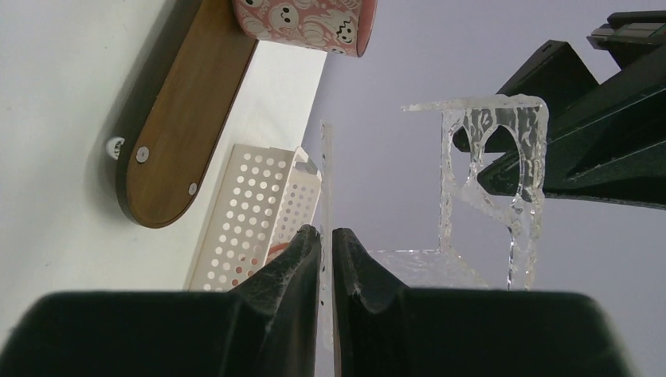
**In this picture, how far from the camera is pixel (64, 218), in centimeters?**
22.3 centimeters

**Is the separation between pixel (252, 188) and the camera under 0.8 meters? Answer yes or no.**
yes

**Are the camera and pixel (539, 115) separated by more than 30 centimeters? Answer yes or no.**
no

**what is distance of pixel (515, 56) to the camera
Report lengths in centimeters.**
71.0 centimeters

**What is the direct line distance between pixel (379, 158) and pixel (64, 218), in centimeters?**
57.5 centimeters

